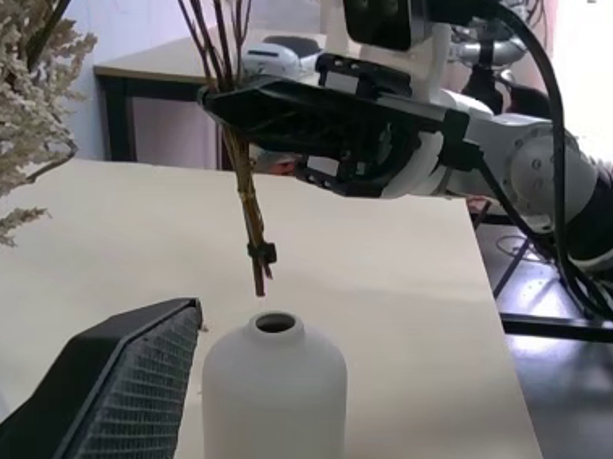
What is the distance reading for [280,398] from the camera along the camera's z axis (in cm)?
29.3

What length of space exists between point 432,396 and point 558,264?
120 millimetres

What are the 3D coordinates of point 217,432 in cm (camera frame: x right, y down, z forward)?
(-4.3, 9.9, 30.7)

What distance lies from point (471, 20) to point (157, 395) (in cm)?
25.4

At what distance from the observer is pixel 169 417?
9.0 cm

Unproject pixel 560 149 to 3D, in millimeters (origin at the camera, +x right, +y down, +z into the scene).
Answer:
(136, -43, 335)

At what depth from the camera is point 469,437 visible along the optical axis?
37.4 cm

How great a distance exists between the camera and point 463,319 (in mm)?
518

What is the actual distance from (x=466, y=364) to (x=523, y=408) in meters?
0.057

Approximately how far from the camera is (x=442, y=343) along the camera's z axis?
1.568 ft

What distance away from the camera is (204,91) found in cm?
27.3

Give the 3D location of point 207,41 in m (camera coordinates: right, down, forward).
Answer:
(-0.037, -0.071, 0.254)

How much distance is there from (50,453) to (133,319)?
0.029m

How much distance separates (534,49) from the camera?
29.4 cm

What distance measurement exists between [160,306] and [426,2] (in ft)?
0.814

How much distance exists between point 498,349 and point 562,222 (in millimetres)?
154

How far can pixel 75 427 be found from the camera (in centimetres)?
6.4

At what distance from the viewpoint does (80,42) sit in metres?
0.184
